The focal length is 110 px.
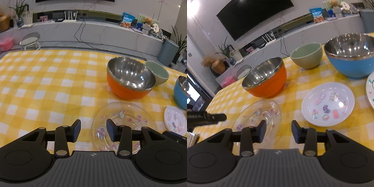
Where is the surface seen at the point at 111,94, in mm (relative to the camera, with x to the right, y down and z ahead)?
(46, 2, 270)

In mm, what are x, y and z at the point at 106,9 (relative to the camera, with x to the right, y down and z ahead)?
(199, -1275, 1250)

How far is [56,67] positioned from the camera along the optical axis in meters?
0.32

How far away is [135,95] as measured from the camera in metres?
0.22

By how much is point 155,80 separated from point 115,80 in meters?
0.11

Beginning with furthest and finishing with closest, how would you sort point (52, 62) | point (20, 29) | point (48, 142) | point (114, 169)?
point (20, 29), point (52, 62), point (48, 142), point (114, 169)

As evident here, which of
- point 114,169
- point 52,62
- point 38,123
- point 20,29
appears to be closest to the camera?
point 114,169

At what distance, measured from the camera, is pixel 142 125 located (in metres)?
0.22

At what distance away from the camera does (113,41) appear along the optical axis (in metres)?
1.42

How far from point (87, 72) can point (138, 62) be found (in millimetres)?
152

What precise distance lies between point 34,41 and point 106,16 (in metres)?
1.12

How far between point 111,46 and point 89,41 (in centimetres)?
31.7

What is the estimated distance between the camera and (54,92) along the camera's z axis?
252 millimetres

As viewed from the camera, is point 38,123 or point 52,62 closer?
point 38,123

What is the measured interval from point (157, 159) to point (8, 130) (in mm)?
258

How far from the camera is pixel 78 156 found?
0.06m

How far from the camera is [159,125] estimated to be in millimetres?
220

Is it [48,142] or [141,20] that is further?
[141,20]

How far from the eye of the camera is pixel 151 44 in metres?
1.36

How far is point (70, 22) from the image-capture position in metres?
1.22

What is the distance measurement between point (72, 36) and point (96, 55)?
1.23 metres

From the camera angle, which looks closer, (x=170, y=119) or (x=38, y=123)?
(x=38, y=123)

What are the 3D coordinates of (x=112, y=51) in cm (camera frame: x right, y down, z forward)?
(25.2, -56.9, 135.0)
